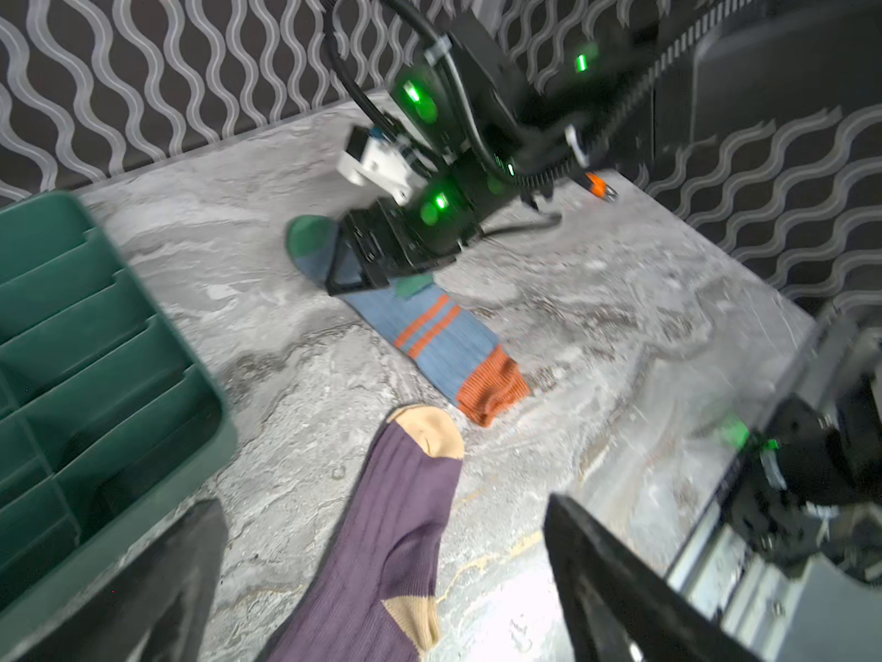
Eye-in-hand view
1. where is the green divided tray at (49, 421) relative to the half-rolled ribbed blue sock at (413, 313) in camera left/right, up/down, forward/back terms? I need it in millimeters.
left: 306, down: 83, back: 134
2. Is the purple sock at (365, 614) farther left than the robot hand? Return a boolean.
True
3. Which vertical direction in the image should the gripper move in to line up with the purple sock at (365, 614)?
down
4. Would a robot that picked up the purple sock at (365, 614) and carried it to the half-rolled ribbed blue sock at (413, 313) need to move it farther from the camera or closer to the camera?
farther
